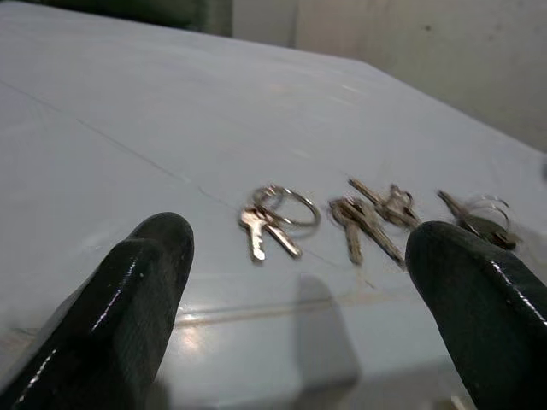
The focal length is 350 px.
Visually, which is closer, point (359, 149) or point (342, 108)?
point (359, 149)

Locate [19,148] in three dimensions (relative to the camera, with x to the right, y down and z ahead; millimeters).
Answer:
(-157, -36, 210)

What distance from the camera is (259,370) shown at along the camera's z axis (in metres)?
0.12

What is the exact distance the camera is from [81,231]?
0.16 m

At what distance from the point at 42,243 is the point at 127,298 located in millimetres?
114

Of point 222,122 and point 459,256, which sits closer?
point 459,256

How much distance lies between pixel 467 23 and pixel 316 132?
2.664ft

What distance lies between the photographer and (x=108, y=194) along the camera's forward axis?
0.621ft

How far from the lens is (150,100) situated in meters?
0.33

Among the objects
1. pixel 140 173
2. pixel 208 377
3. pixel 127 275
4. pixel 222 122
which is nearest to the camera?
pixel 127 275

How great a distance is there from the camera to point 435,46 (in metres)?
0.96

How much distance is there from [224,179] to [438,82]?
3.061ft

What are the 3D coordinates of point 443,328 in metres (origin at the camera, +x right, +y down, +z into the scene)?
(0.041, 0.031, 0.087)

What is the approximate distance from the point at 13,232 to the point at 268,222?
118 millimetres

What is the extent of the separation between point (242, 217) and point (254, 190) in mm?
36

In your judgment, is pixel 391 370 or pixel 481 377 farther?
pixel 391 370

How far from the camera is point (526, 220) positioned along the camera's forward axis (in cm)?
27.0

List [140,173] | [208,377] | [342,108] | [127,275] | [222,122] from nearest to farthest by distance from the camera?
[127,275]
[208,377]
[140,173]
[222,122]
[342,108]

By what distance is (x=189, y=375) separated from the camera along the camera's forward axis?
116 millimetres

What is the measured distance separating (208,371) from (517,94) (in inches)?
38.86

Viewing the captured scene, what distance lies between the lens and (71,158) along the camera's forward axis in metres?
0.21

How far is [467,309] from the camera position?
7.6cm

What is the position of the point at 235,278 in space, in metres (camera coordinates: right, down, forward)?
(-0.019, 0.032, 0.156)
